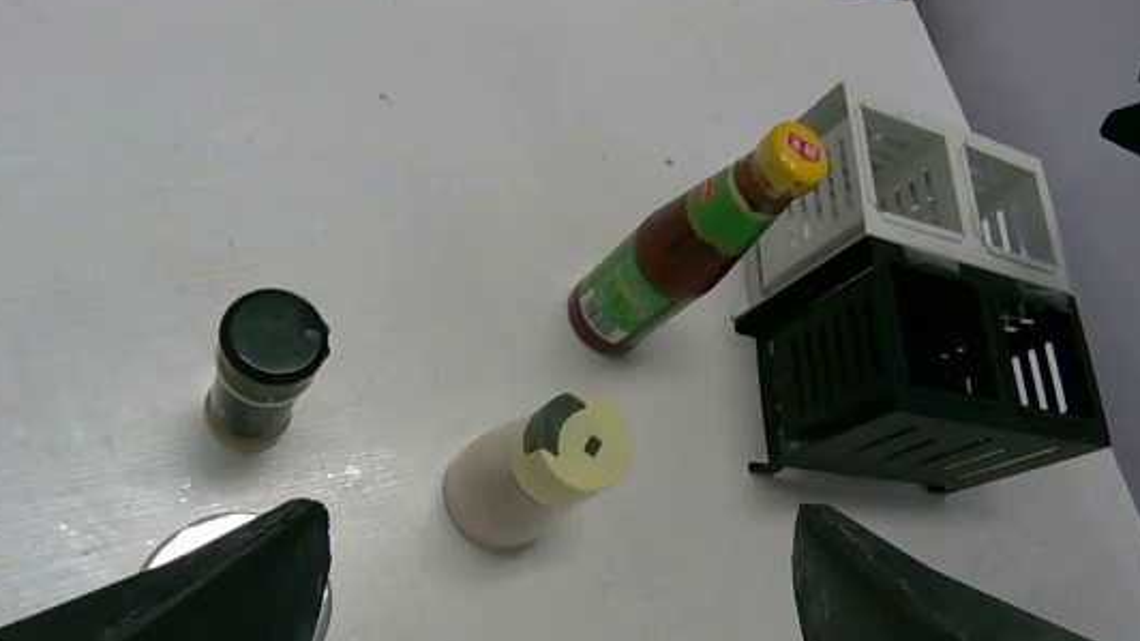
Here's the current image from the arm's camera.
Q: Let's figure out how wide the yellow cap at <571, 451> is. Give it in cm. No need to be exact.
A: Around 6 cm
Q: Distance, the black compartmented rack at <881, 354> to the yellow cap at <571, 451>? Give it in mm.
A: Around 202 mm
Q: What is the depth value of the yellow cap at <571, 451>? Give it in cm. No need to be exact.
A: Around 37 cm
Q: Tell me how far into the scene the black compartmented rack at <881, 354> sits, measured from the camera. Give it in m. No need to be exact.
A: Around 0.47 m
